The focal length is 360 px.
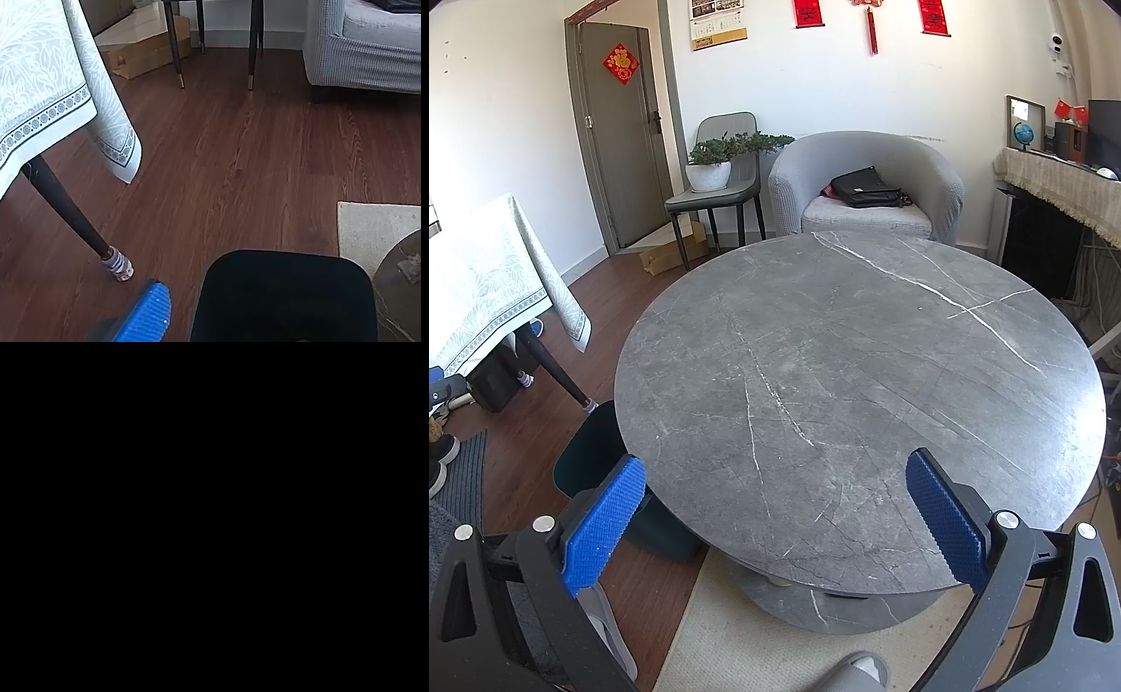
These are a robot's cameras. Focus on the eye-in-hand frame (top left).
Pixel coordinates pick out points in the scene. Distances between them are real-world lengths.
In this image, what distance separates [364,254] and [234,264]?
0.425 m

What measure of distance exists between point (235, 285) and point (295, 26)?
1.497m

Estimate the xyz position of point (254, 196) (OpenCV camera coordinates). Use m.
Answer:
(0.120, 0.068, 0.971)

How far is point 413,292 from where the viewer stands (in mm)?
533

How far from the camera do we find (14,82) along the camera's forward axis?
15.19 inches

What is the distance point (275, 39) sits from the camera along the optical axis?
68.17 inches

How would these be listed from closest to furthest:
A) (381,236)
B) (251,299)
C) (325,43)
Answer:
(251,299)
(381,236)
(325,43)

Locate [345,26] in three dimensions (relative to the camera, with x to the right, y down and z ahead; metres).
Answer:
(0.411, -0.470, 1.036)

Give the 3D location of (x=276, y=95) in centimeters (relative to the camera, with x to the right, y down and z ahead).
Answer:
(25.1, -29.7, 138.2)

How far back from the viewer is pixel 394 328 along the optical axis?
0.493m

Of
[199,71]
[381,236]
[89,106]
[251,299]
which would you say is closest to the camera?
[89,106]

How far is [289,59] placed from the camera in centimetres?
165.6

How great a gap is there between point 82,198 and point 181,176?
0.314 metres

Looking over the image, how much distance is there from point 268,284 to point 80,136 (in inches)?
40.70

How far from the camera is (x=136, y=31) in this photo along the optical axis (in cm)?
227.2

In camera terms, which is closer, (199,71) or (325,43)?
(325,43)

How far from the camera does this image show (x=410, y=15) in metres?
1.066

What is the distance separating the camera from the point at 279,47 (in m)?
1.764

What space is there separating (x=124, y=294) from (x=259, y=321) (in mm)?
342

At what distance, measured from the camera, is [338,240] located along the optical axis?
0.813 metres

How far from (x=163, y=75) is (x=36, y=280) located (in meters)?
1.091

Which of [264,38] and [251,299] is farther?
[264,38]

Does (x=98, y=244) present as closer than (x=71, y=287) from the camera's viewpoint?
Yes
